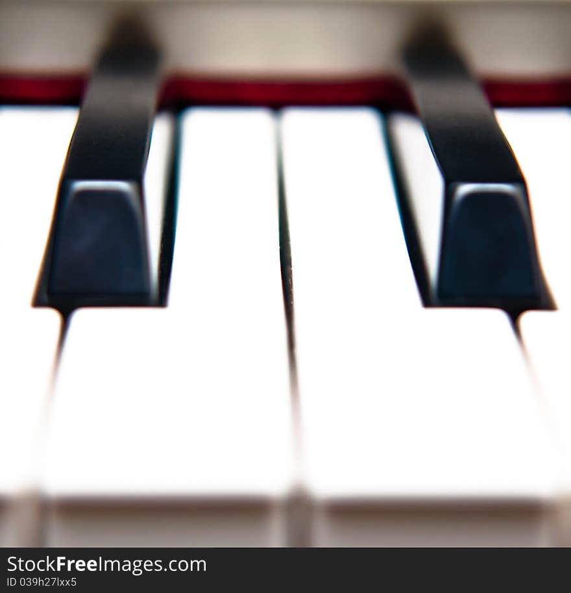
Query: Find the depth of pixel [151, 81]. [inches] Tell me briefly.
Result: The camera sees pixel [151, 81] at a depth of 6.2 inches.
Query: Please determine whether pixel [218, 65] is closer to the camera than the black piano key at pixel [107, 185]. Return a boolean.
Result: false
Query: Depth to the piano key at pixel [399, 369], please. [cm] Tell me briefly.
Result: In this image, the depth of the piano key at pixel [399, 369] is roughly 12.5 centimetres.
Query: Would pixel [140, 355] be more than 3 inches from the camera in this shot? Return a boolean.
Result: true
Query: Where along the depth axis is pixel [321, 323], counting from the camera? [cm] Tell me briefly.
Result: Measured from the camera, pixel [321, 323] is 13.1 centimetres away.
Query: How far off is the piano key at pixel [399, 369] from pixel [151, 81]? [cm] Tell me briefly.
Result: The Euclidean distance from pixel [151, 81] to the piano key at pixel [399, 369] measures 5.6 centimetres.
